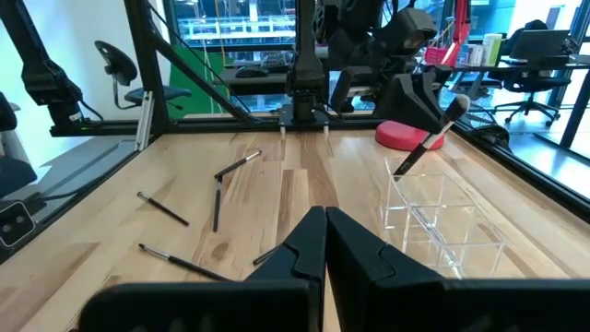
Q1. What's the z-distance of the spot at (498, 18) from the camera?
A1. The spot at (498, 18) sits about 322.4 centimeters away.

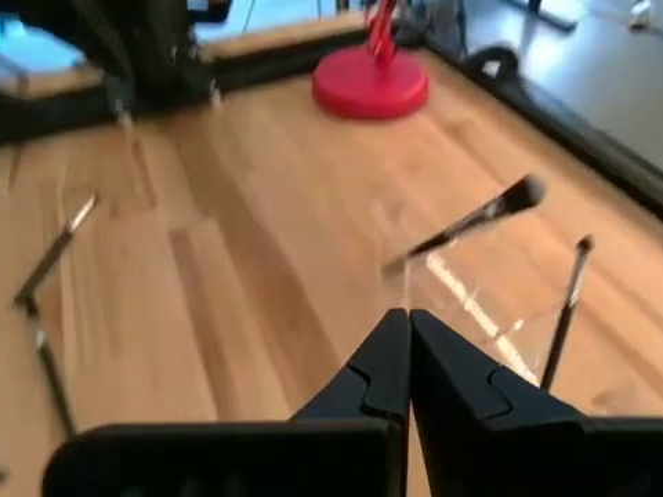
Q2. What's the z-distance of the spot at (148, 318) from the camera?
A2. The spot at (148, 318) sits about 35.4 centimeters away.

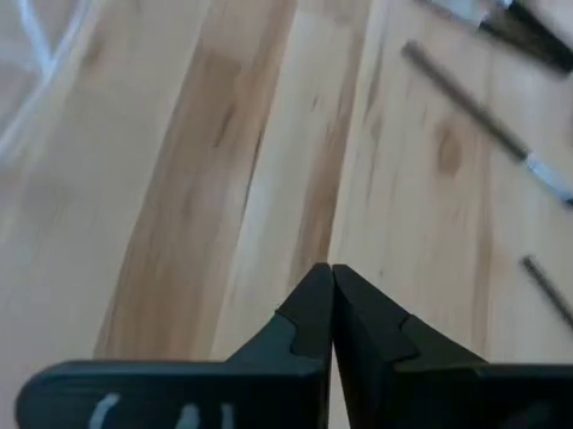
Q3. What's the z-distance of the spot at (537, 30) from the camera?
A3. The spot at (537, 30) sits about 27.0 centimeters away.

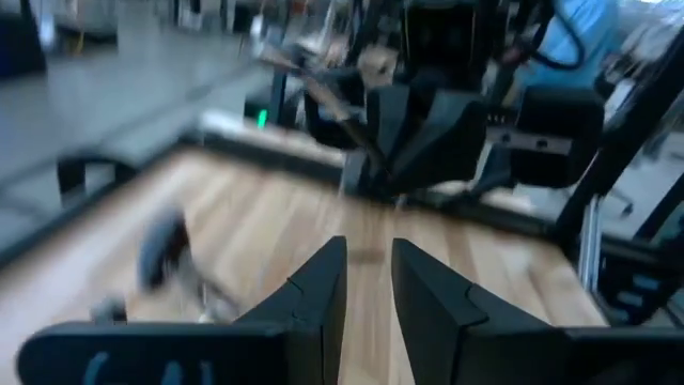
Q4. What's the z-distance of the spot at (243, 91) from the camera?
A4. The spot at (243, 91) sits about 353.0 centimeters away.

